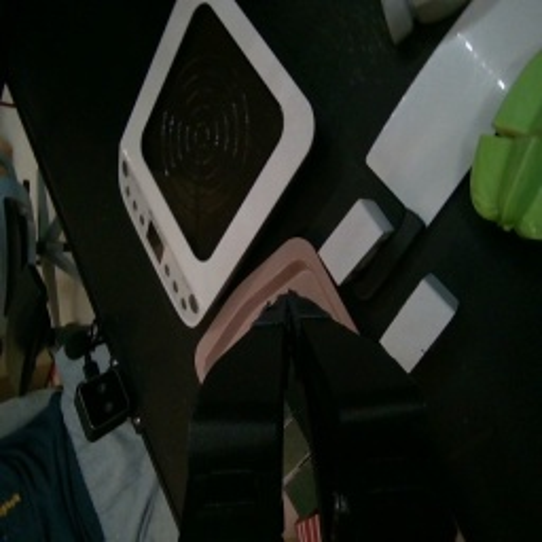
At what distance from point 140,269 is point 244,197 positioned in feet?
0.567

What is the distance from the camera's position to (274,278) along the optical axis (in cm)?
26.0

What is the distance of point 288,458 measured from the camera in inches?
8.92

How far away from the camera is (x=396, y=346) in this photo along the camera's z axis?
185mm

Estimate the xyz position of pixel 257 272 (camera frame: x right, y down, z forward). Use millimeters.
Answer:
(-12, 2, 268)

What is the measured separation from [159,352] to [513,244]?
0.312 metres

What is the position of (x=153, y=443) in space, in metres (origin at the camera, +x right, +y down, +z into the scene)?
(-0.130, 0.143, 0.361)

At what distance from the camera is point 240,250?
24.9 centimetres

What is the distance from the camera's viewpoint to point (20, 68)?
1.604ft

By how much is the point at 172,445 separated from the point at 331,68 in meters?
0.306

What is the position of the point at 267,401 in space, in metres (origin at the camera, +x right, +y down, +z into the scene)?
(-0.001, 0.023, 0.076)

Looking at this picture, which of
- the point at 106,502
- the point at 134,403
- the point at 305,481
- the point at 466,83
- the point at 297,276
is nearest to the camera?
the point at 466,83

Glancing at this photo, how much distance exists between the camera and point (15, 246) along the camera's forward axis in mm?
1180

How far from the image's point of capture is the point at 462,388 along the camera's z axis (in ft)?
0.670

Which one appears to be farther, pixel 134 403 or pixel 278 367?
pixel 134 403

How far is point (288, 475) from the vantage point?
22.7cm

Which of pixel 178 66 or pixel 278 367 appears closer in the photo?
pixel 278 367

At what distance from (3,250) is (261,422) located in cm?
140.3

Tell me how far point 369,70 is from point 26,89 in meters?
0.507

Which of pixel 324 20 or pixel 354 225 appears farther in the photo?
pixel 324 20

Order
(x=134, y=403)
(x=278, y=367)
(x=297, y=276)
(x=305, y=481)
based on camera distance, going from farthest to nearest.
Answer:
1. (x=134, y=403)
2. (x=297, y=276)
3. (x=305, y=481)
4. (x=278, y=367)

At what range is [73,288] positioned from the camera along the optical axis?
4.508 ft

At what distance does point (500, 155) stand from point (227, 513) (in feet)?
0.575
